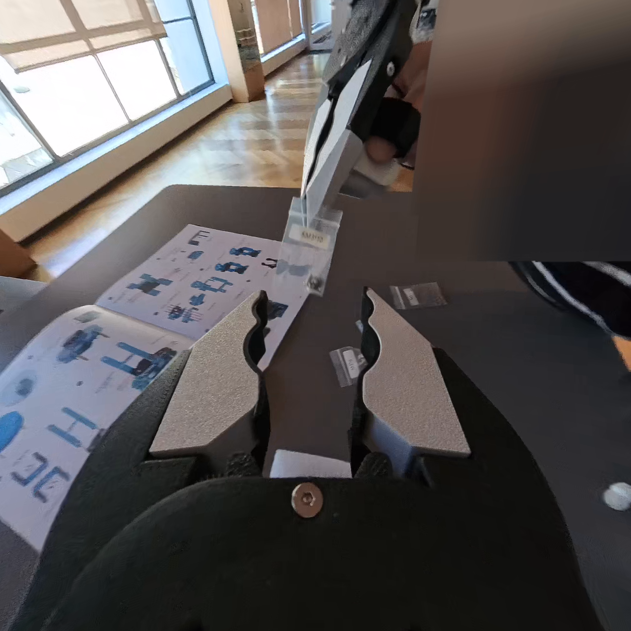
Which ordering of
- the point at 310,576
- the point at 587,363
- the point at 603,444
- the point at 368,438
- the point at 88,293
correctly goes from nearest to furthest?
the point at 310,576
the point at 368,438
the point at 603,444
the point at 587,363
the point at 88,293

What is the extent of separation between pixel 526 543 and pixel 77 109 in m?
4.66

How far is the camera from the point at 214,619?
0.04m

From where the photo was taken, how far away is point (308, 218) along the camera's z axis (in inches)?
7.21

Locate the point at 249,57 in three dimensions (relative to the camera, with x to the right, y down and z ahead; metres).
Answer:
(-1.231, -4.853, 4.970)

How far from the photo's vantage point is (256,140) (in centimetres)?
382.4

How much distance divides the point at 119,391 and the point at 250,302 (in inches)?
9.91

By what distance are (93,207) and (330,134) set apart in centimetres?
381.1

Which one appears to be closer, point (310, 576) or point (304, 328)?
point (310, 576)

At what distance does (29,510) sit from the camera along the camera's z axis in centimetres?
22.4

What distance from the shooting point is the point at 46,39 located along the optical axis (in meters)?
2.63

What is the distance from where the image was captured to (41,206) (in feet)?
8.29

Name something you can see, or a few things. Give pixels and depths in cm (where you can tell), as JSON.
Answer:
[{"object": "small clear bag", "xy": [305, 252]}, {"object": "open instruction sheet", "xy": [191, 273], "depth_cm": 40.5}]

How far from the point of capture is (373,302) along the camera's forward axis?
0.12 m

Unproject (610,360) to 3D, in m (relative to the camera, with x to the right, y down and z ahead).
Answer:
(0.299, 0.045, 0.269)

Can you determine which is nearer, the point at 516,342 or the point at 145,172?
the point at 516,342

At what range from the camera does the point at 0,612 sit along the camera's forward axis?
18.7 centimetres

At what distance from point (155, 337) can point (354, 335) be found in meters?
0.24
